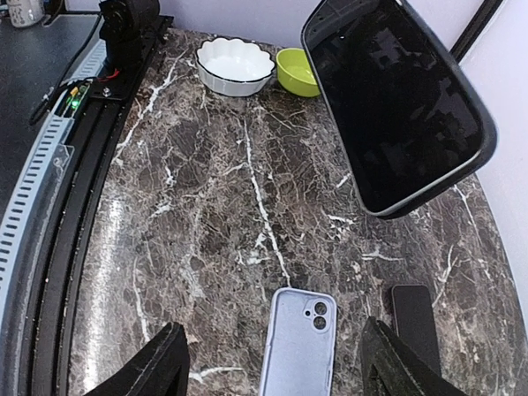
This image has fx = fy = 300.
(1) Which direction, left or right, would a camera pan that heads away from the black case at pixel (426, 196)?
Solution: left
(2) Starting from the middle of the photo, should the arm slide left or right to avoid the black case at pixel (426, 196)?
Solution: left
